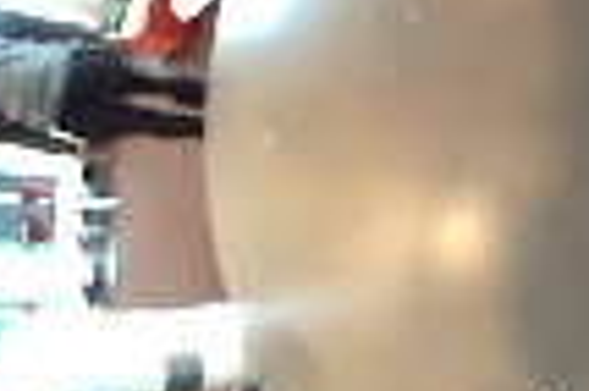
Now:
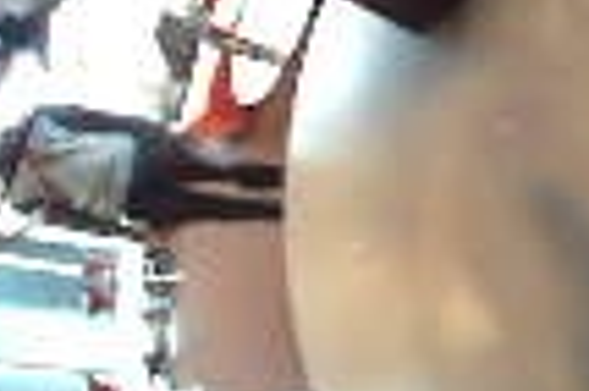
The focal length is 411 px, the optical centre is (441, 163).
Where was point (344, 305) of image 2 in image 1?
[262, 209]
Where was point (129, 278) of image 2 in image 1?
[66, 205]
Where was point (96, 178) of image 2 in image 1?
[30, 89]
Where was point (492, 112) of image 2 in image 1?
[414, 11]
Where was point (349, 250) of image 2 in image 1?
[268, 153]
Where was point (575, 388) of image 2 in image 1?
[476, 286]
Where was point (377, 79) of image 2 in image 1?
out of view
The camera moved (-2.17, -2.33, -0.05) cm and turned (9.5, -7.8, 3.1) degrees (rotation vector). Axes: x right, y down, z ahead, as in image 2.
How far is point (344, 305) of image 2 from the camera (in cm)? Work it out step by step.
Match in image 1: (262, 209)
Lens distortion: too large to triangulate
Depth by eye: about 39.3 cm
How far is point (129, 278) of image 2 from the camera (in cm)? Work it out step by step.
Match in image 1: (66, 205)
Lens distortion: too large to triangulate
Depth by eye: about 365.4 cm
